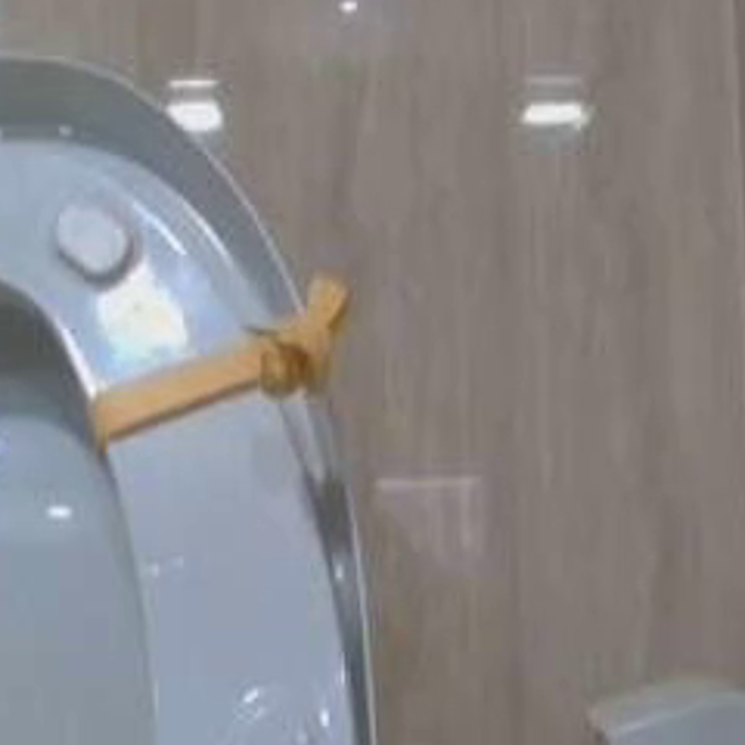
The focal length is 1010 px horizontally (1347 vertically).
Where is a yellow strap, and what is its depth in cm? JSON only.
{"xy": [287, 361], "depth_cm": 42.6}
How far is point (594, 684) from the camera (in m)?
0.692
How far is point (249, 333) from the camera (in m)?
0.438
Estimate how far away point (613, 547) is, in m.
0.708
